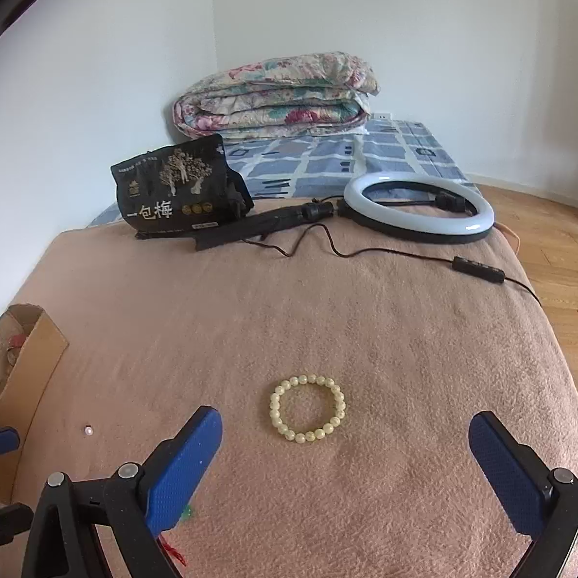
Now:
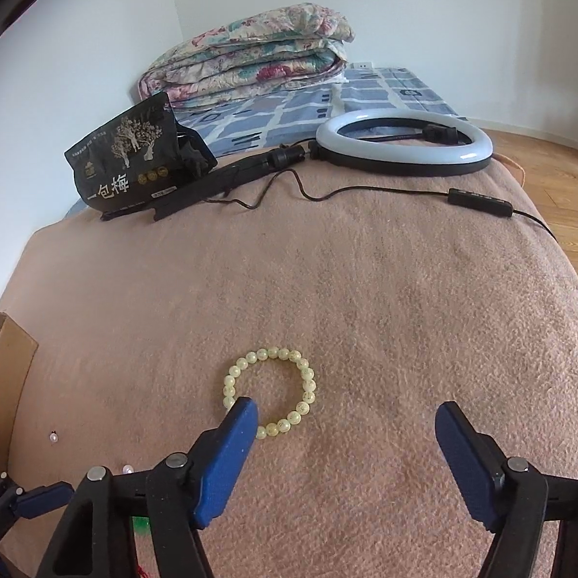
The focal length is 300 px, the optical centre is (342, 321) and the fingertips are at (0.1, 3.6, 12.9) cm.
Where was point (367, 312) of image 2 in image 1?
[386, 354]
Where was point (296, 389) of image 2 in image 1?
[329, 408]
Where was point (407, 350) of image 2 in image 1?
[414, 384]
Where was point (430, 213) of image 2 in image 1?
[437, 277]
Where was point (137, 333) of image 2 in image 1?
[183, 350]
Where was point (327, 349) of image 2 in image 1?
[354, 379]
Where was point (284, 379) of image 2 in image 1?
[320, 400]
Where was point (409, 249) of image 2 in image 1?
[419, 307]
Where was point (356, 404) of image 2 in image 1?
[375, 421]
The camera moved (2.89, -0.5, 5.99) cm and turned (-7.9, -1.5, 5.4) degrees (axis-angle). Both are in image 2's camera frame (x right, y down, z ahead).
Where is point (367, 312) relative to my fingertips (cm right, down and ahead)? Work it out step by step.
In image 1: (386, 354)
Lens distortion: small
Without the rotation = (386, 354) rotated by (7.9, 1.5, -5.4) degrees = (395, 308)
Parallax in x = 395 − 367 = 28 px
Pixels from centre = 395 − 342 = 53 px
Depth = (focal length × move right − pixels from centre × move ahead) ÷ parallax = (300 × 2.89 − 53 × 5.99) ÷ 28 = (867 − 317.47) ÷ 28 = 549.53 ÷ 28 = 19.6 cm
Right of the camera = (x − centre x) × depth ÷ focal length = (367 − 342) × 19.6 ÷ 300 = 1.6 cm
Down from the camera = (y − centre y) × depth ÷ focal length = (312 − 321) × 19.6 ÷ 300 = -0.6 cm
Offset = (right, down, depth) − fingertips = (1.6, -0.6, 19.6) − (0.1, 3.6, 12.9) = (1.5, -4.2, 6.7) cm
If I closed now, would that point be between the fingertips? no
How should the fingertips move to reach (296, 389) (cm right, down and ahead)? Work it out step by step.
In image 1: (329, 408)
Lens distortion: small
Without the rotation = (329, 408) rotated by (7.9, 1.5, -5.4) degrees = (343, 365)
Parallax in x = 343 − 296 = 47 px
Pixels from centre = 343 − 342 = 1 px
Depth = (focal length × move right − pixels from centre × move ahead) ÷ parallax = (300 × 2.89 − 1 × 5.99) ÷ 47 = (867 − 5.99) ÷ 47 = 861.01 ÷ 47 = 18.3 cm
Right of the camera ≈ -2.9 cm
Down from the camera ≈ 4.3 cm
Offset = (right, down, depth) − fingertips = (-2.9, 4.3, 18.3) − (0.1, 3.6, 12.9) = (-3.0, 0.7, 5.4) cm
If I closed now, would that point be between the fingertips? no
